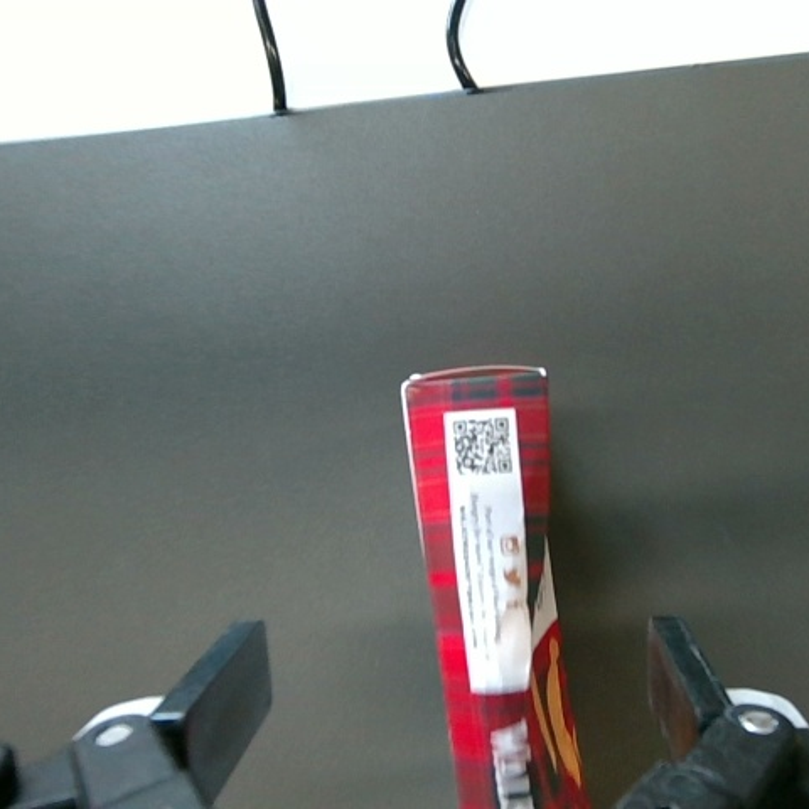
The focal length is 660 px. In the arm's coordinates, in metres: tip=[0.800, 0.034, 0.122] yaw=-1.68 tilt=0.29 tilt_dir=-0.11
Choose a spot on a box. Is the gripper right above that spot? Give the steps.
Box: at (484, 558)
Where the gripper would land: (456, 615)
Offset right in the picture ~ 0.007 m
Offset up in the picture ~ 0.015 m
Picture right, in the arm's axes = (cos(yaw), sin(yaw)) = (cos(-1.68), sin(-1.68)) = (-0.109, -0.994)
Picture up, in the arm's axes = (-sin(yaw), cos(yaw)) = (0.994, -0.109)
Move = offset right * picture right + offset up * picture up = 0.007 * (-0.109, -0.994) + 0.015 * (0.994, -0.109) = (0.014, -0.009) m
Goal = tip + move = (0.800, 0.034) + (0.014, -0.009) = (0.814, 0.025) m
Length of the move = sqrt(0.014**2 + (-0.009)**2) = 0.017 m
Lined up (within 0.02 m)? 0.017 < 0.02, so yes
